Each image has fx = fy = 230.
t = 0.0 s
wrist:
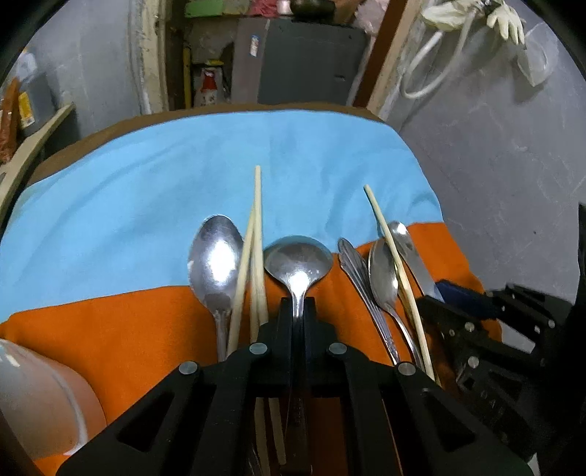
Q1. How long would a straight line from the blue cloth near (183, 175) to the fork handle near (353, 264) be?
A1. 13.5 centimetres.

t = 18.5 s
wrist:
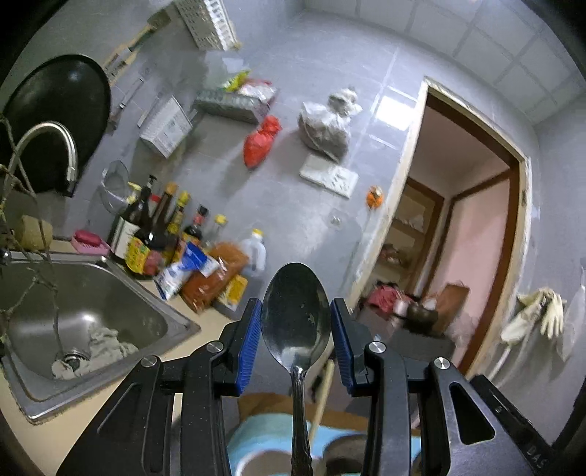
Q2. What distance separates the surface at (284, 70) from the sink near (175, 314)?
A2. 96.2 centimetres.

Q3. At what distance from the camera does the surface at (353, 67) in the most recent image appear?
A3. 71.3 centimetres.

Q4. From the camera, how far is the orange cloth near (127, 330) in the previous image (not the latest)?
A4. 9.4 centimetres.

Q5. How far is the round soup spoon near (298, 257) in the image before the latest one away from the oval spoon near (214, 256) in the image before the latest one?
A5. 5.0 centimetres.

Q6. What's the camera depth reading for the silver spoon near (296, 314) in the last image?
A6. 11.6 centimetres.

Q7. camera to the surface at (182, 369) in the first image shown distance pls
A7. 6.2 centimetres.

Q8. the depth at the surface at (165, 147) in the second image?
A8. 55.4 centimetres.

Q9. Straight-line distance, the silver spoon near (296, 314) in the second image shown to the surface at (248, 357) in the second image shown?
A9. 3.8 centimetres.

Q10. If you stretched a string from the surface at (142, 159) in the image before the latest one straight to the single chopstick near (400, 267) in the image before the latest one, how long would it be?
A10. 21.2 centimetres.

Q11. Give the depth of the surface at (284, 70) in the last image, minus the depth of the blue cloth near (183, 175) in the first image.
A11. 58.4 centimetres.

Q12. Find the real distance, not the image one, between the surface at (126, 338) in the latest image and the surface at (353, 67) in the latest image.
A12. 123.5 centimetres.

